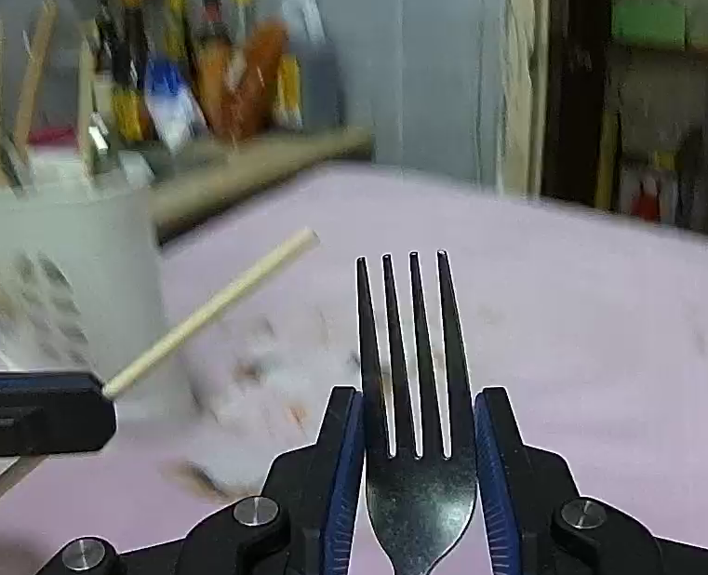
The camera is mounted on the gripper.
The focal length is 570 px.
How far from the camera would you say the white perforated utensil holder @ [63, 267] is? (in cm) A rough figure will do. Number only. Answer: 23
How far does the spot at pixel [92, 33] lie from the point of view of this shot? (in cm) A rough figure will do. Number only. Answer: 93
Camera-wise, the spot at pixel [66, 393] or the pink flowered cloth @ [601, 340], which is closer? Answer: spot at pixel [66, 393]
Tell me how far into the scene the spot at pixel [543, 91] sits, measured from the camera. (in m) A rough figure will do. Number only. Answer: 0.76
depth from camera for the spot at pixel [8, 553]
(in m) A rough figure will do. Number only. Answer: 0.19
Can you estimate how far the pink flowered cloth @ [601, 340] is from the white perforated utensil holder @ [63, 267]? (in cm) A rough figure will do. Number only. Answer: 30
